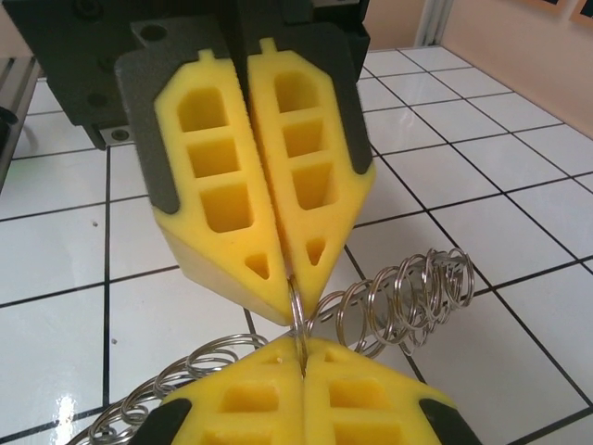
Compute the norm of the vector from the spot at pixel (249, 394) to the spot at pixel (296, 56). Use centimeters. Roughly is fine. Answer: I'd say 8 cm.
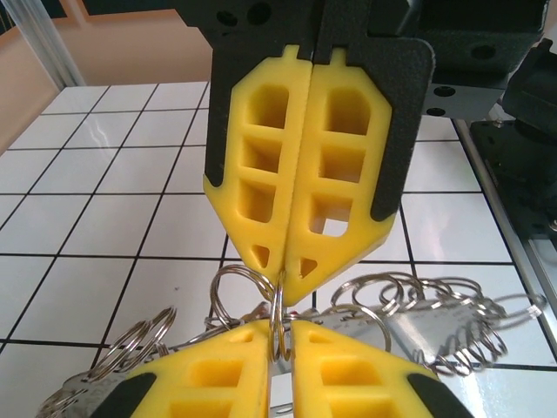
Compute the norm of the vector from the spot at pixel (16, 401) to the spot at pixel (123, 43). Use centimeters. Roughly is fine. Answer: I'd say 62 cm.
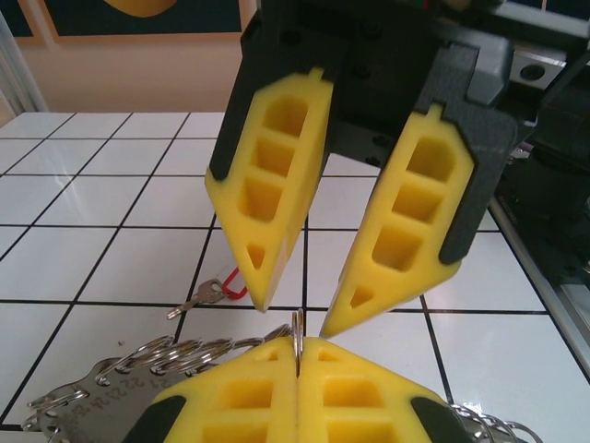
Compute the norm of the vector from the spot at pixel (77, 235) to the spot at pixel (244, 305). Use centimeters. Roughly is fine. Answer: I'd say 21 cm.
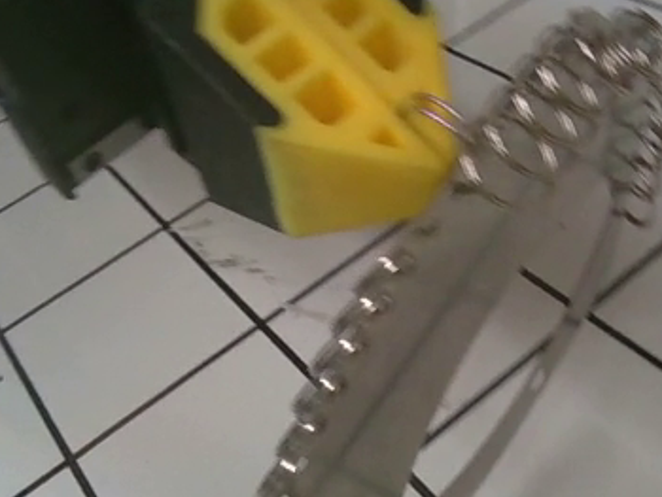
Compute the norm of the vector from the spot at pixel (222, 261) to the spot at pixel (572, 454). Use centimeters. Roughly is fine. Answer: I'd say 20 cm.
